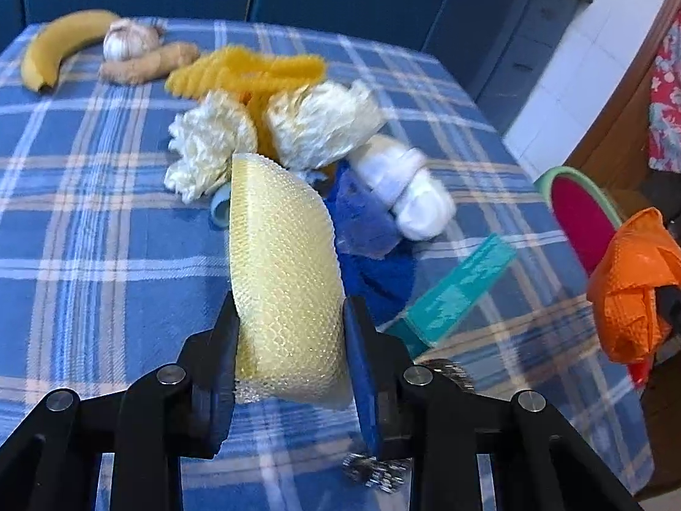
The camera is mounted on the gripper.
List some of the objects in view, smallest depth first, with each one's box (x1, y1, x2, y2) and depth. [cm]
- teal box: [391, 234, 516, 347], 15.1 cm
- yellow cloth: [165, 45, 326, 160], 19.9 cm
- crumpled white paper: [164, 91, 257, 203], 20.5 cm
- crumpled white paper: [265, 80, 385, 171], 20.8 cm
- rolled white cloth: [347, 134, 456, 241], 22.2 cm
- banana: [20, 10, 120, 93], 25.4 cm
- garlic bulb: [103, 18, 162, 61], 29.1 cm
- ginger root: [99, 42, 200, 85], 29.2 cm

